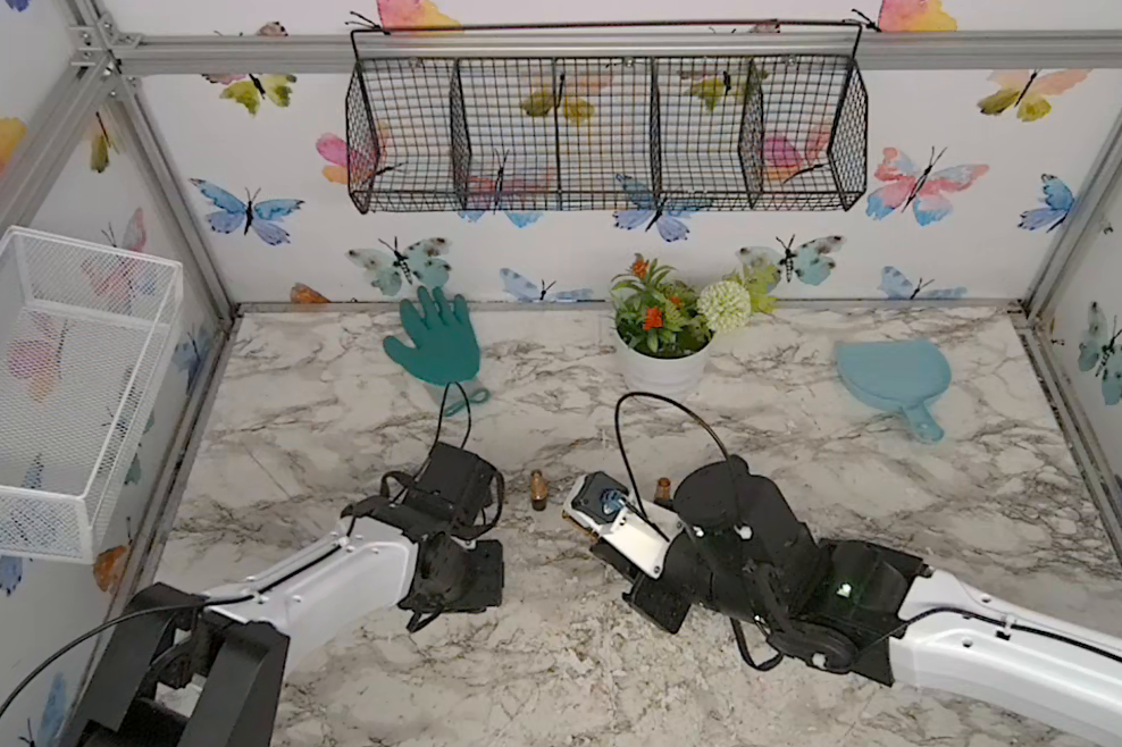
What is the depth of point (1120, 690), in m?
0.460
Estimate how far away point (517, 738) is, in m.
0.857
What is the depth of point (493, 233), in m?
1.176
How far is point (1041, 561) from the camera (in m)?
0.983
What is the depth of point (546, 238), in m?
1.198
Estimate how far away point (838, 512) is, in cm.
102.1
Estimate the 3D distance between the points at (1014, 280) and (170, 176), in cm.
115.3
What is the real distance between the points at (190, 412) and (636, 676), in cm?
71.2
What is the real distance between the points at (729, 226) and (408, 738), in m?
0.762
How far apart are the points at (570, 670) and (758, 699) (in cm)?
19.6
